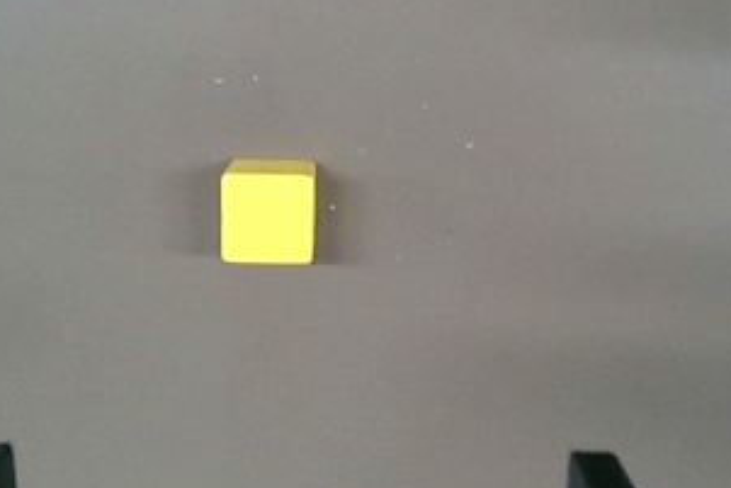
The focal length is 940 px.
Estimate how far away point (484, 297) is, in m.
0.567
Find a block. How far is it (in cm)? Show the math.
Location: (268, 212)
Edge pixels: (219, 212), (316, 212)
Apparent size = 316 − 219 = 97 px
Physical size ≈ 5.2 cm
Depth = focal length × physical size / apparent size = 940 × 5.2 / 97 = 50.4 cm
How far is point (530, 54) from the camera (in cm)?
54.5
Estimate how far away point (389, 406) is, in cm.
57.8
